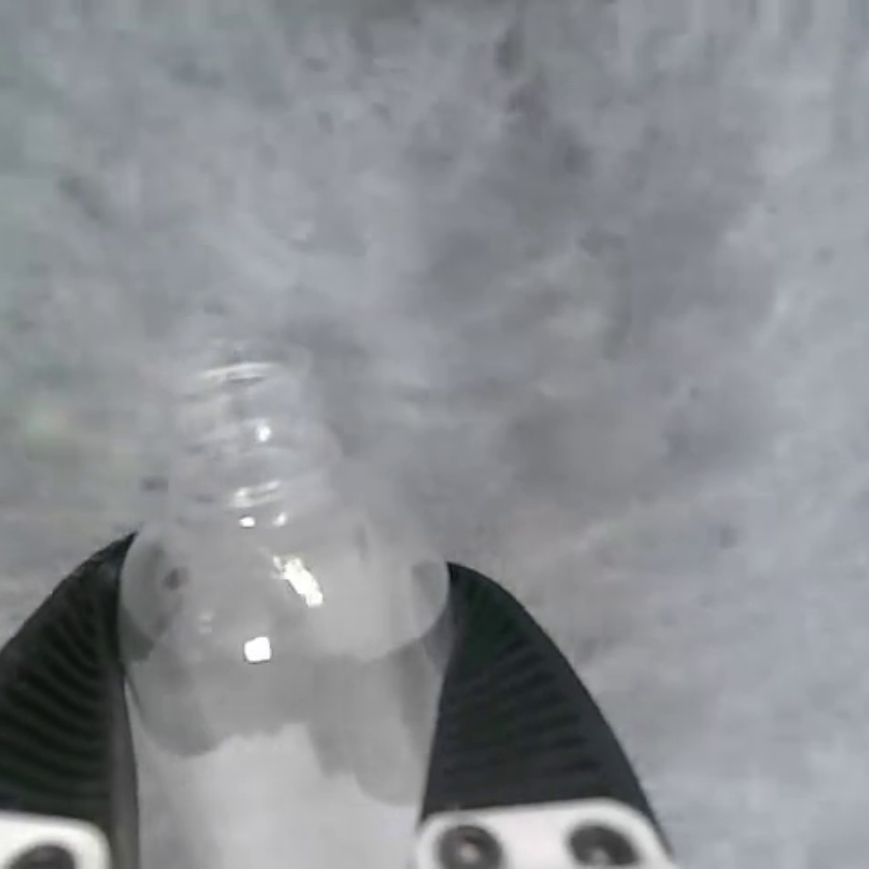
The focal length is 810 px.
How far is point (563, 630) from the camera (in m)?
0.16
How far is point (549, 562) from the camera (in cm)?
15.2
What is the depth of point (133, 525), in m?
0.12
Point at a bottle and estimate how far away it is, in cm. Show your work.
Location: (283, 592)
Endpoints: (122, 605), (446, 605)
Size in the image = 446 - 122 = 324 px
Real size ≈ 4.7 cm
Depth = focal length · real size / size in the image = 810 · 4.7 / 324 = 11.8 cm
